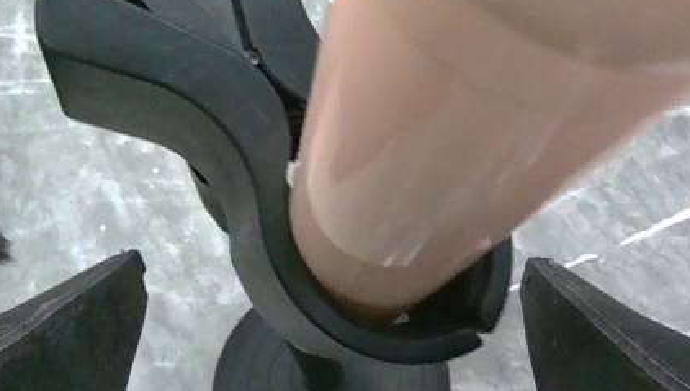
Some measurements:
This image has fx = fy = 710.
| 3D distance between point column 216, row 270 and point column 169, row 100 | 26.4 cm |
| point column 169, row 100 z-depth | 12.2 cm |
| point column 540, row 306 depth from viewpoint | 13.6 cm |
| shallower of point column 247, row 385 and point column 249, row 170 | point column 249, row 170 |
